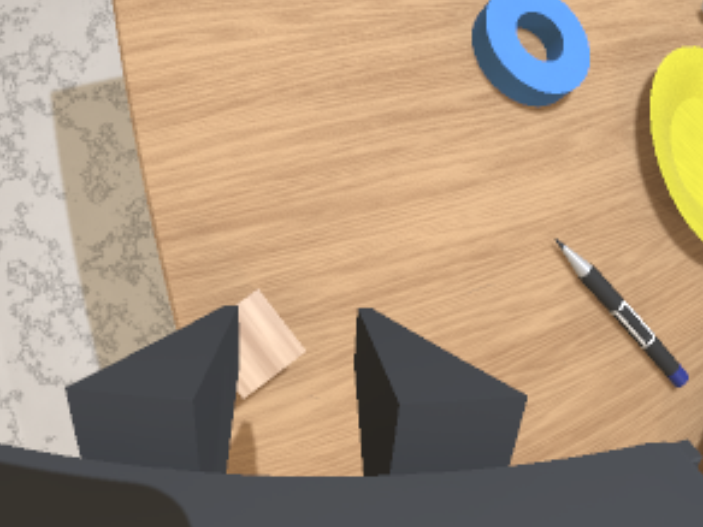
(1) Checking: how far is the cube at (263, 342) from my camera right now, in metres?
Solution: 0.219m
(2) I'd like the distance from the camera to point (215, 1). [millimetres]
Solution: 262mm
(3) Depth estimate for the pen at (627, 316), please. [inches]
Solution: 11.3in
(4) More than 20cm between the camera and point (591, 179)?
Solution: yes
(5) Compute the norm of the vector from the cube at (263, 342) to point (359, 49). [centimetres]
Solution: 15.8cm
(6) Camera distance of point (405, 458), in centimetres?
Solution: 8.0cm
